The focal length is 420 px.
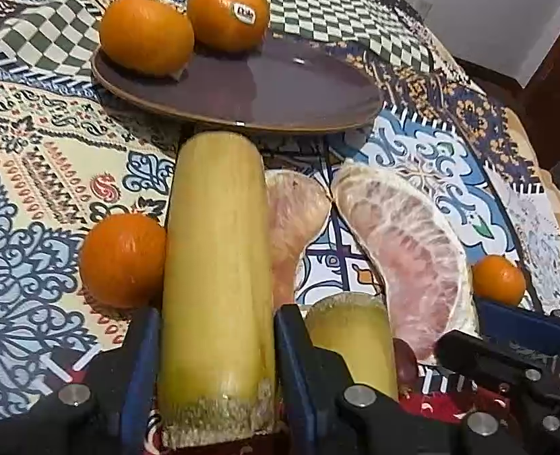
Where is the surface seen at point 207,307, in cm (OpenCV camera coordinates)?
(-1.9, 2.2, 11.0)

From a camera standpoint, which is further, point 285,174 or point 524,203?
point 524,203

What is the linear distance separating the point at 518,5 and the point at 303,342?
2.22 m

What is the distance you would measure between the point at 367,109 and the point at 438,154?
0.213ft

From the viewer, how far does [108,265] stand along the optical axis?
0.13m

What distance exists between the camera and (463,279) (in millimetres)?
189

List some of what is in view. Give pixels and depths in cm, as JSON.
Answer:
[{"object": "brown plate", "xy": [286, 102], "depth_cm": 26.0}]

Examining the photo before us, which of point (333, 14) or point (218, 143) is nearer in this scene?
point (218, 143)

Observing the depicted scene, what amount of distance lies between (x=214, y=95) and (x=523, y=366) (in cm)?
22.5

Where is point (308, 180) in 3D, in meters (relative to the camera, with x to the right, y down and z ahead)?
(0.015, -0.023, 0.210)

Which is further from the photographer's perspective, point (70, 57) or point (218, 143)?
point (70, 57)

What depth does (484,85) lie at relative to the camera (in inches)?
75.94

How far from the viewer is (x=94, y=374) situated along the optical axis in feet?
0.27

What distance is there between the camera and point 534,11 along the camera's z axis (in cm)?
162.9

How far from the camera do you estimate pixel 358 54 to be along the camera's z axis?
14.44 inches

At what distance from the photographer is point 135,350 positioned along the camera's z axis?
0.306ft

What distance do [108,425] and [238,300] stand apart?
53mm

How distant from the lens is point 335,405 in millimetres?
80
